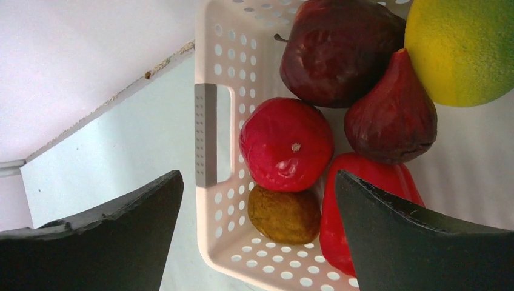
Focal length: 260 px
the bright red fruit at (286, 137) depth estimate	17.7 cm.
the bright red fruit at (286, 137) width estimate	6.7 cm.
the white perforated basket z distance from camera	21.8 cm.
